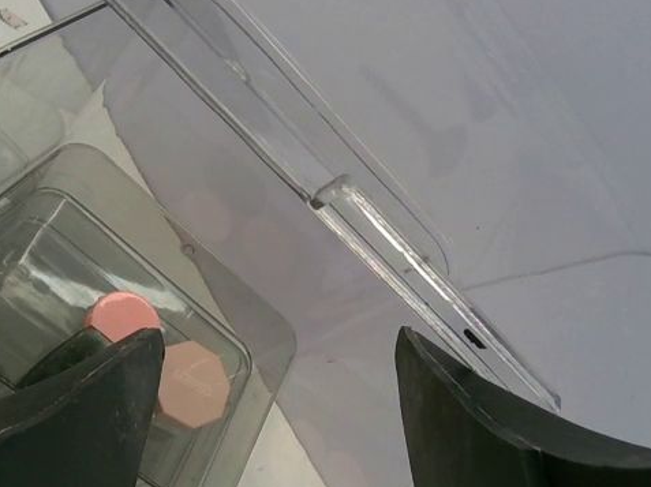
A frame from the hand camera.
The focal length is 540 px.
Estimate the camera's range to pixel x=172, y=242. Answer in cm. Answer in a sentence.
Answer:
Pixel x=172, y=242 sits about 42.6cm away.
Is the separation between pixel x=77, y=336 and the camera under 14cm? Answer yes or no.
Answer:
no
Which sits further from the lens, pixel x=303, y=94 or pixel x=410, y=168? Answer in a sentence.
Answer:
Pixel x=410, y=168 is further.
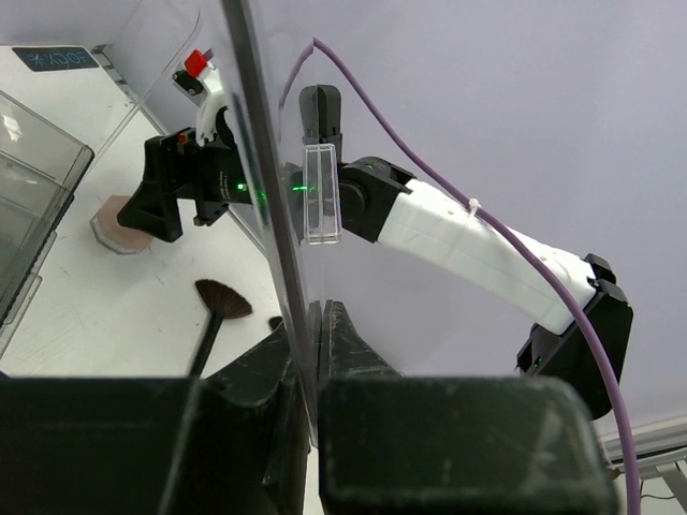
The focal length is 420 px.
Estimate the camera's range to pixel x=428, y=187. Answer in cm. Answer in a sentence.
Answer:
Pixel x=428, y=187 sits about 37.8cm away.
Is the separation between pixel x=617, y=322 and the camera under 22cm? Answer yes or no.
Answer:
no
Which sits further from the lens, pixel x=192, y=147 or pixel x=209, y=314? Answer in a sentence.
Answer:
Pixel x=209, y=314 is further.
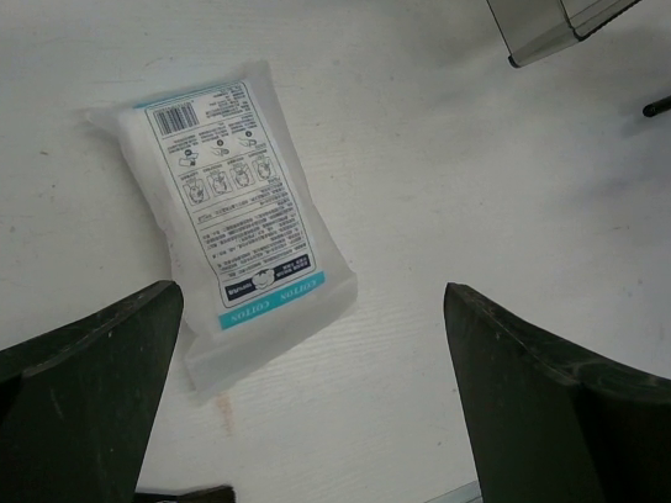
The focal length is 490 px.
Estimate the camera's range to pixel x=100, y=428. Answer in cm. Answer in a sentence.
Answer:
Pixel x=100, y=428 sits about 10.1cm away.
Is the separation between pixel x=22, y=106 and the camera under 47cm? Answer yes or no.
Answer:
yes
Which sits further from the lens, pixel x=131, y=157 or pixel x=634, y=220? Answer in a sentence.
Answer:
Pixel x=634, y=220 is further.
